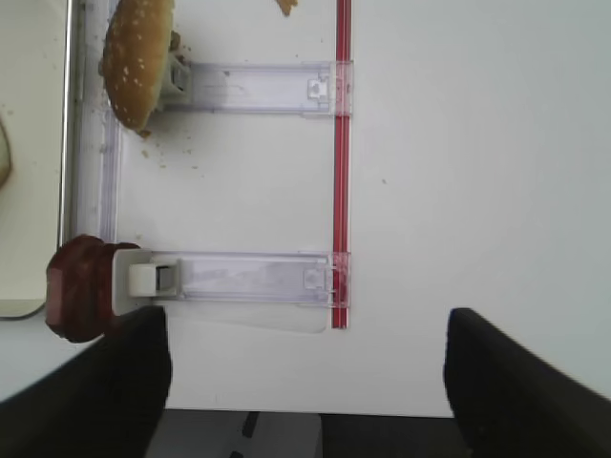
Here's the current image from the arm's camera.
At what distance from the camera does the spot at pixel x=554, y=171 appear, in inches? Roughly is fine.
The camera is separated from the spot at pixel x=554, y=171 by 13 inches.

nearer the camera? the spot at pixel x=357, y=260 or the spot at pixel x=123, y=333
Measured from the camera, the closer of the spot at pixel x=357, y=260 and the spot at pixel x=123, y=333 is the spot at pixel x=123, y=333.

Find the distance between the spot at pixel x=22, y=288 and the camera. Answer in inches. Roughly is fine.
The spot at pixel x=22, y=288 appears at a camera distance of 13 inches.

